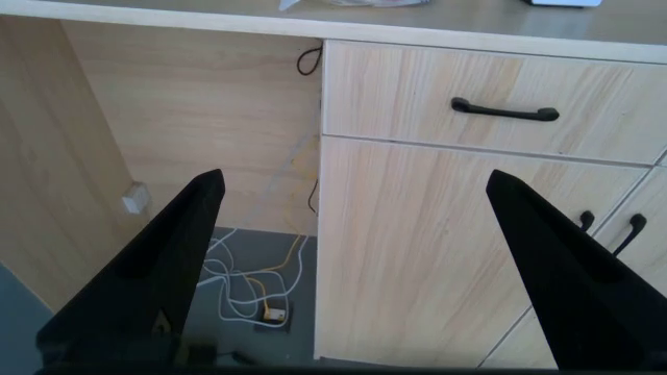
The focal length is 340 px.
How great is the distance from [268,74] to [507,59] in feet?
2.242

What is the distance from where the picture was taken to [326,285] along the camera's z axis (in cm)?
73.7

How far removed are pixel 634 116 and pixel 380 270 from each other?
1.481 ft

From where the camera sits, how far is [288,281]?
1.210 metres

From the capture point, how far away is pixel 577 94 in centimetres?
41.6

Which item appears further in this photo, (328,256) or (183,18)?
(328,256)

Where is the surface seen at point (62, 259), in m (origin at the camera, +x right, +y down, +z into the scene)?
(-0.788, 0.191, 1.003)

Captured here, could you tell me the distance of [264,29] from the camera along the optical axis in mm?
392

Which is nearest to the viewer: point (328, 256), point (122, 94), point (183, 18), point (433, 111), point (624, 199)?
point (183, 18)

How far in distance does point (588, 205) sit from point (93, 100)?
1.248 m

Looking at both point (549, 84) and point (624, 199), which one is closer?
point (549, 84)

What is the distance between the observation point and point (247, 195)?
1249mm

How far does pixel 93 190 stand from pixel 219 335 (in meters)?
0.603

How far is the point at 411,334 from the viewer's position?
0.846 m

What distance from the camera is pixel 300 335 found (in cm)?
109.7

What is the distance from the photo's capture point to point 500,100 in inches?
16.87

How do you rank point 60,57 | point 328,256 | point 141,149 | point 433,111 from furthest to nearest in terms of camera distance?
point 141,149 > point 60,57 > point 328,256 > point 433,111

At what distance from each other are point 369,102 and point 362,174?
120mm

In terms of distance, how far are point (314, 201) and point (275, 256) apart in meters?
0.252

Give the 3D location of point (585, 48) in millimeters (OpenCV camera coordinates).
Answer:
(273, -159, 376)

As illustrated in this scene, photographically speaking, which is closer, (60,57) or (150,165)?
(60,57)

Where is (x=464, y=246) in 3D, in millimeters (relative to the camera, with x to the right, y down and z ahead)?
(230, 92, 613)

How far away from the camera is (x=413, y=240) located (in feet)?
2.017
